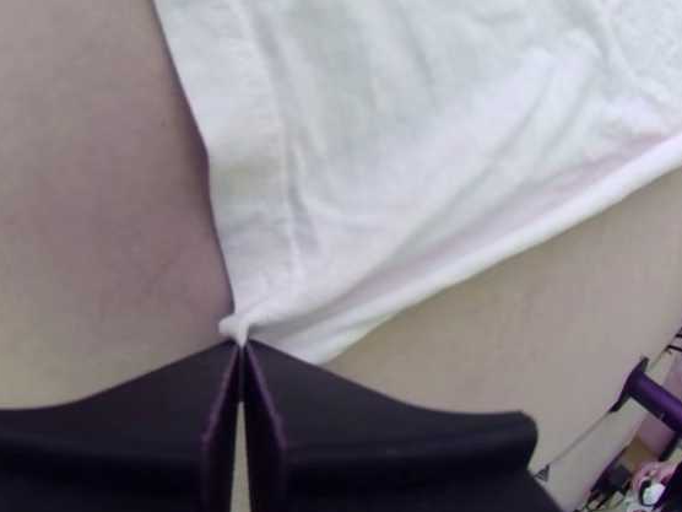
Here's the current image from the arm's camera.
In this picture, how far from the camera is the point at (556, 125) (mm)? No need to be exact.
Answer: Roughly 158 mm.
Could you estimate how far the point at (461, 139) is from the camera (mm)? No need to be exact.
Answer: Roughly 137 mm.
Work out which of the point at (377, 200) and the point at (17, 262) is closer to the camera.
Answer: The point at (17, 262).
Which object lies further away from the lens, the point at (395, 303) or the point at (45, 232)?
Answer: The point at (395, 303).
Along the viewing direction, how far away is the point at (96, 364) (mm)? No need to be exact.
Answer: Roughly 109 mm.
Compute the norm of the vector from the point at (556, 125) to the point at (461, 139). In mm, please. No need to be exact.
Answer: Roughly 58 mm.
